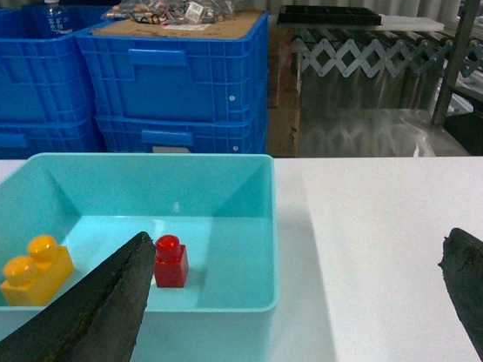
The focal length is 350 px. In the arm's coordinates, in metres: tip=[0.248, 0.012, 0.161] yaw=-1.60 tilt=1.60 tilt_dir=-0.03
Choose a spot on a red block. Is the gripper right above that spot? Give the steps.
Red block: at (171, 262)
Spot straight below the gripper: below the picture
Error right in the picture ≈ -0.110 m
Error up in the picture ≈ 0.194 m
Picture right, in the arm's axes = (cos(yaw), sin(yaw)) = (cos(-1.60), sin(-1.60)) = (-0.029, -1.000)
Picture up, in the arm's axes = (-sin(yaw), cos(yaw)) = (1.000, -0.029)
Move = error right × picture right + error up × picture up = -0.110 × (-0.029, -1.000) + 0.194 × (1.000, -0.029) = (0.197, 0.104) m
Goal = tip + move = (0.248, 0.012) + (0.197, 0.104) = (0.445, 0.116) m
Length of the move = √(0.197² + 0.104²) = 0.223 m
Lined up (within 0.02 m)? 0.223 ≥ 0.02, so no
